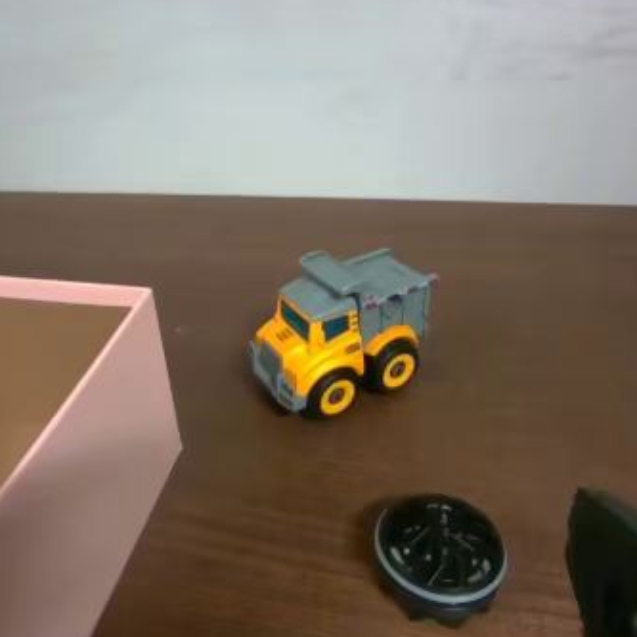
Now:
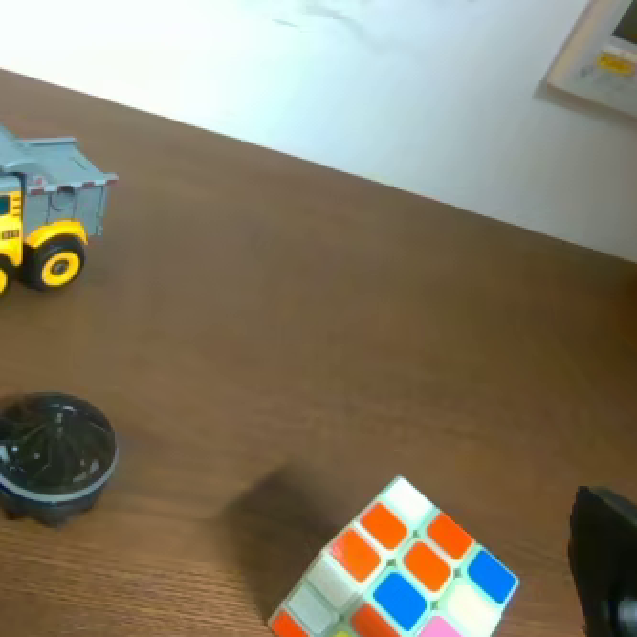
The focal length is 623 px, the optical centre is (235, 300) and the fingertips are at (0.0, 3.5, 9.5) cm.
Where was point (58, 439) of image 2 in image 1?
[446, 539]
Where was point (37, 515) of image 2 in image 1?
[438, 616]
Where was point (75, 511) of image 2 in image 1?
[474, 612]
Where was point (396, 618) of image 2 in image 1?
out of view
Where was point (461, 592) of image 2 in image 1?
out of view
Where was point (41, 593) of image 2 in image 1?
out of view
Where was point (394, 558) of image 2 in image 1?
out of view
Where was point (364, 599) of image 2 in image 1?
out of view
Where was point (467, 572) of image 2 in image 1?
out of view
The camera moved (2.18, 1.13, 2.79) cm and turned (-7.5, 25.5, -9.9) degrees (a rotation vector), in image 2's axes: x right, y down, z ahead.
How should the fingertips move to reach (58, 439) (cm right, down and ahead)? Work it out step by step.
Match in image 1: (446, 539)
Lens distortion: small
With the camera's turn undone = (446, 539) rotated by (7.5, -25.5, 9.9) degrees = (125, 449)
Shift in x = 125 − 58 = 67 px
Pixels from centre = 125 − 235 = -110 px
Depth = (focal length × move right − pixels from centre × move ahead) / shift = (623 × 2.18 − (-110) × 2.79) / 67 = (1358.14 − (-306.9)) / 67 = 1665.04 / 67 = 24.9 cm
Right of the camera = (x − centre x) × depth / focal length = (58 − 235) × 24.9 / 623 = -7.1 cm
Down from the camera = (y − centre y) × depth / focal length = (439 − 300) × 24.9 / 623 = 5.6 cm
Offset = (right, down, depth) − fingertips = (-7.1, 5.6, 24.9) − (0.0, 3.5, 9.5) = (-7.1, 2.1, 15.4) cm
Between the fingers? no
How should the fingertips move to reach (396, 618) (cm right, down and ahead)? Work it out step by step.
Match in image 1: out of view, so can't triangulate
Depth by eye ≈ 19.5 cm
Right of the camera ≈ 5.1 cm
Down from the camera ≈ 10.1 cm
Offset = (right, down, depth) − fingertips = (5.1, 10.1, 19.5) − (0.0, 3.5, 9.5) = (5.1, 6.6, 10.0) cm
Between the fingers? no
